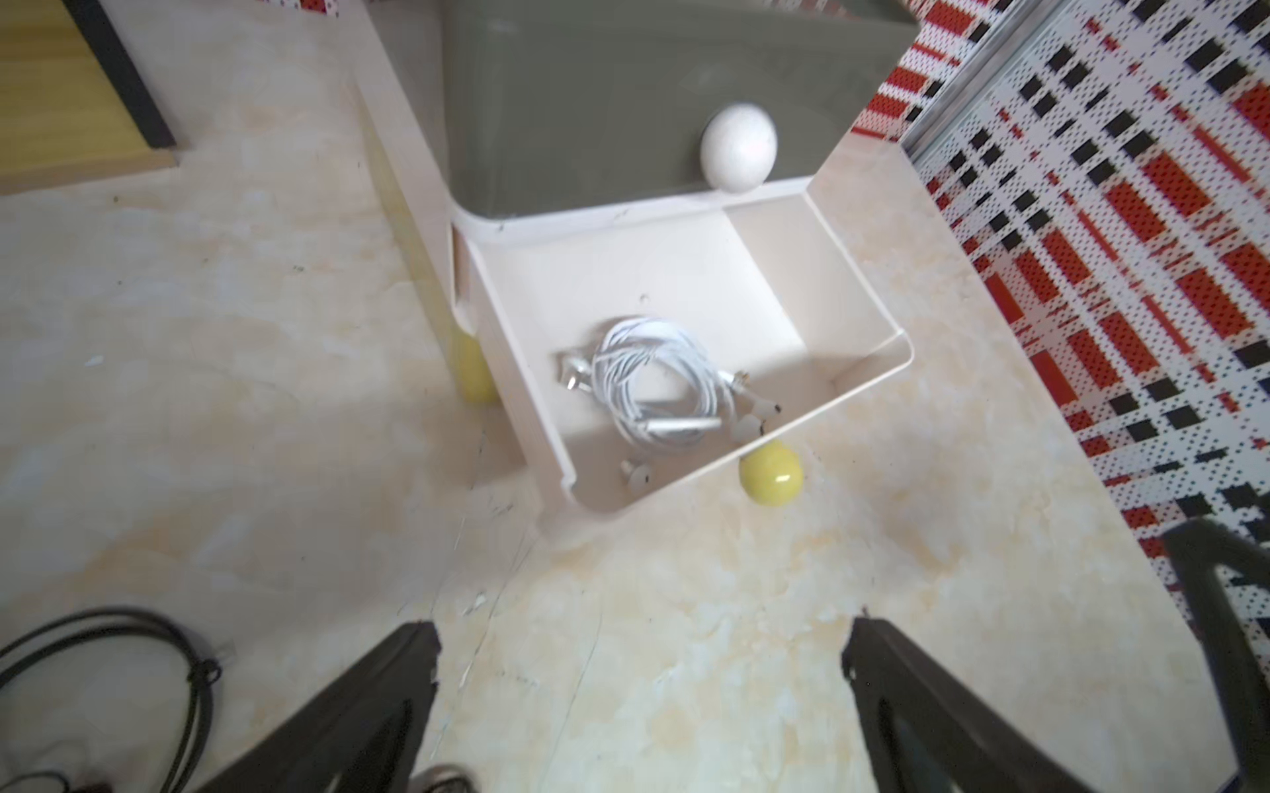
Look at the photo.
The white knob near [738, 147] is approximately 1.1 in in width.
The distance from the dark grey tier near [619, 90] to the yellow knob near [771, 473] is 5.8 in.
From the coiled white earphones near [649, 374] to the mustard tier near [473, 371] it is 3.7 in.
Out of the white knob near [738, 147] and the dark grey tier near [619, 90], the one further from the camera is the white knob.
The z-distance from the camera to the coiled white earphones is 9.2 in.
